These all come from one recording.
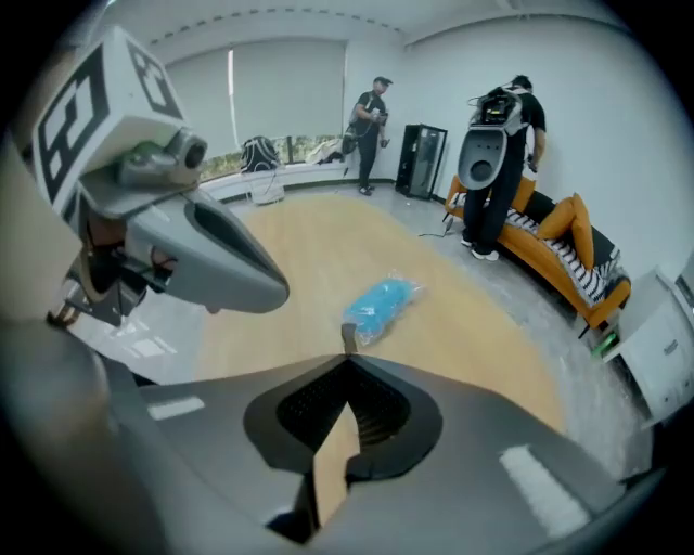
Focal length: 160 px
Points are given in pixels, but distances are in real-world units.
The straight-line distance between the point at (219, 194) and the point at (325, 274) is two hundred ninety-six centimetres.
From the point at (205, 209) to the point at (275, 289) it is eight centimetres.
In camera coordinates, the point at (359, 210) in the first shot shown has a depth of fifty-three centimetres.
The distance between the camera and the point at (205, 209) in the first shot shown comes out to nine centimetres.
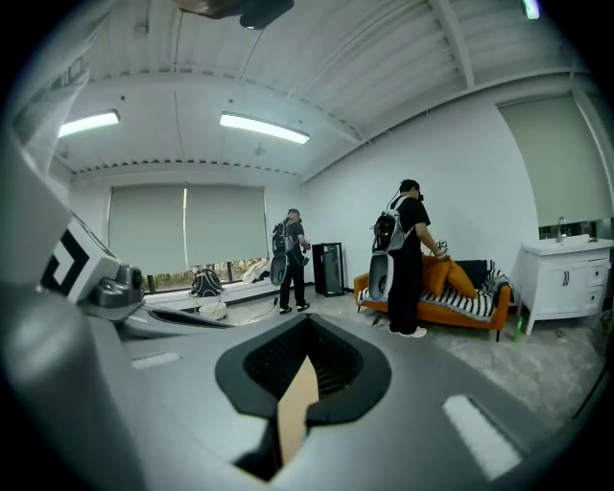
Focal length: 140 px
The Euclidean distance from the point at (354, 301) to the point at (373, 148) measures two hundred fifty-nine centimetres.
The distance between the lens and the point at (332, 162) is two hundred sixty-eight centimetres.
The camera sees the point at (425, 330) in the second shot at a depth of one hundred ten centimetres.
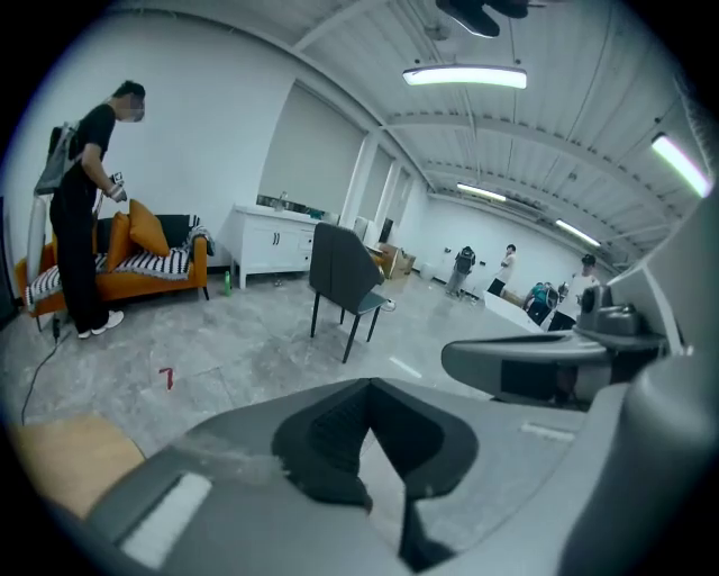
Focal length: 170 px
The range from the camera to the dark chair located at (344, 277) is eighty-two centimetres.
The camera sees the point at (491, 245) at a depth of three hundred eighty-nine centimetres.
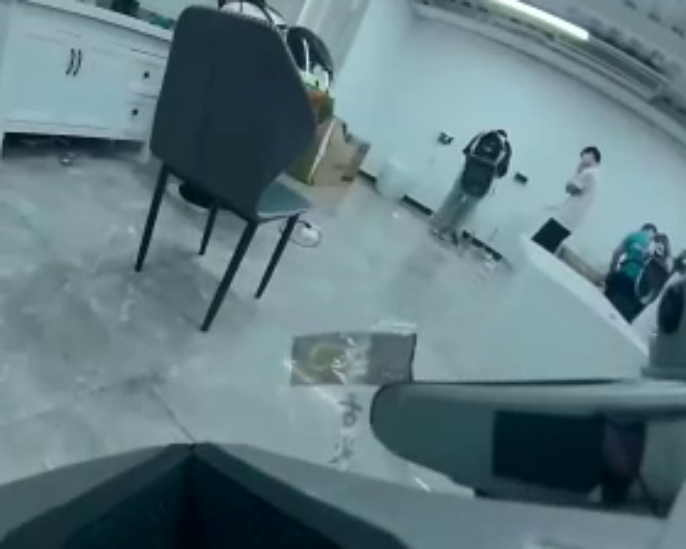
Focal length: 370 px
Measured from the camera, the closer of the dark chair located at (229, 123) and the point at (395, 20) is the dark chair located at (229, 123).
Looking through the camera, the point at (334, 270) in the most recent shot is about one hundred ninety-five centimetres away.
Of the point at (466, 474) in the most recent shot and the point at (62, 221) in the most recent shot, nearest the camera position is the point at (466, 474) in the most recent shot.
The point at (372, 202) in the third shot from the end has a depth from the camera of two hundred twenty centimetres.
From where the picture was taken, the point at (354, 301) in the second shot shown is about two hundred twenty-eight centimetres away.
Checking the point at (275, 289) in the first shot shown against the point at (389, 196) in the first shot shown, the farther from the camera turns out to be the point at (389, 196) in the first shot shown.
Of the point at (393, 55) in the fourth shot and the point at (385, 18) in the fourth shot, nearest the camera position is the point at (385, 18) in the fourth shot.
